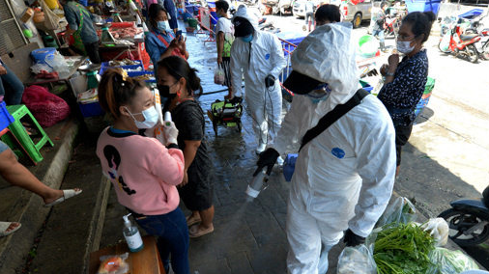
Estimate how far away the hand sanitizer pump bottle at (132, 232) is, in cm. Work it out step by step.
Edges: (123, 215), (138, 251)
Physical span ~ 25.4 cm
Span in the image = sqrt((138 - 123)**2 + (251 - 215)**2) = 39 px
Focal length ~ 280 px
Distance from the camera = focal length * physical span / span in the image = 280 * 25.4 / 39 = 182.4 cm
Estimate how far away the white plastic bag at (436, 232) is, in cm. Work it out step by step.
Edges: (425, 221), (445, 245)
Physical span ~ 28.6 cm
Span in the image = sqrt((445 - 425)**2 + (245 - 221)**2) = 31 px
Distance from the camera = focal length * physical span / span in the image = 280 * 28.6 / 31 = 258.3 cm
